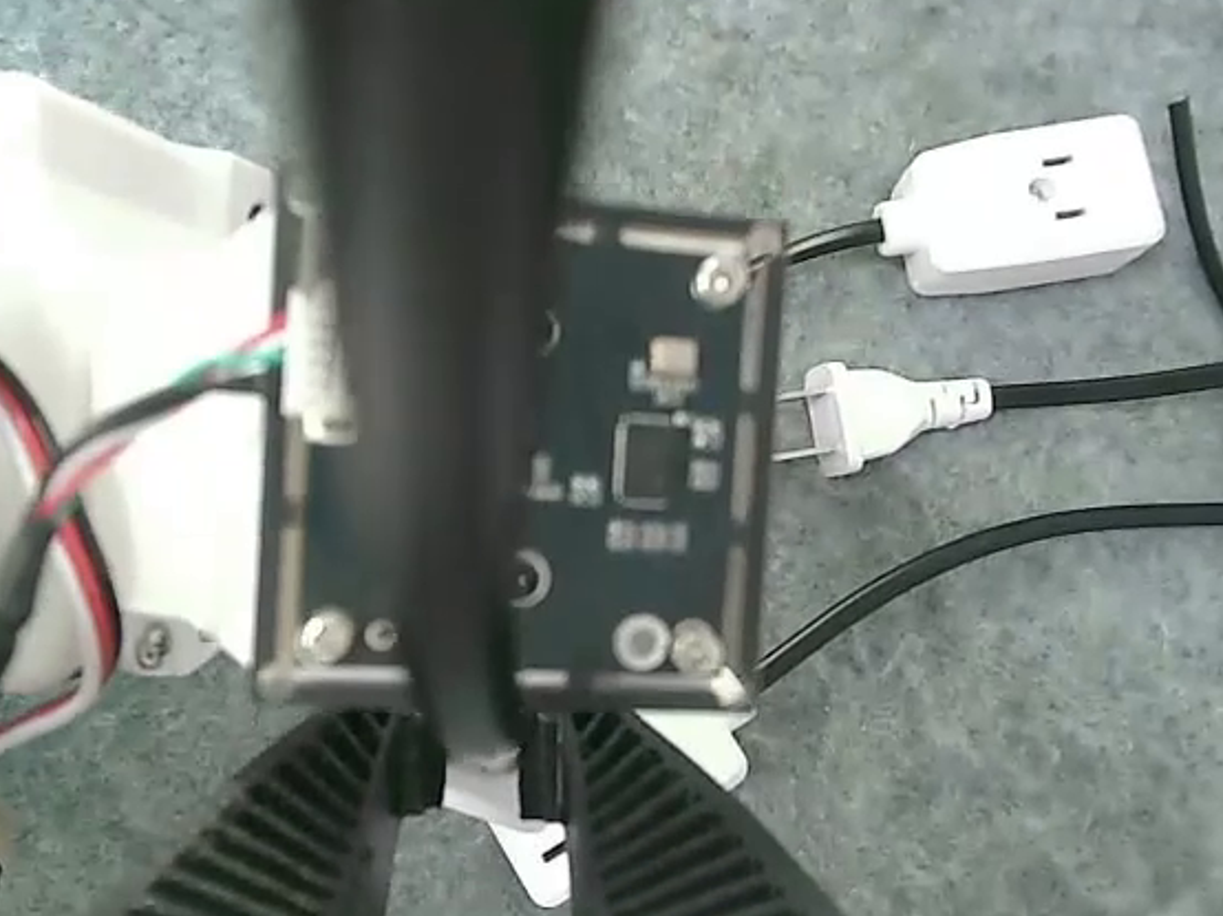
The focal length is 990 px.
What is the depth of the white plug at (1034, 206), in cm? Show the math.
True span ≈ 5.6 cm
Opposite edges: (883, 230), (1156, 187)
Span in pixels = √((1156 - 883)² + (230 - 187)²) = 276 px
Depth = focal length · true span / span in pixels = 990 · 5.6 / 276 = 20.1 cm
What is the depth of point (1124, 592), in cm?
21.8
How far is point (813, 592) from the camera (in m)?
0.22
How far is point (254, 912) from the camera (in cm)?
8.3
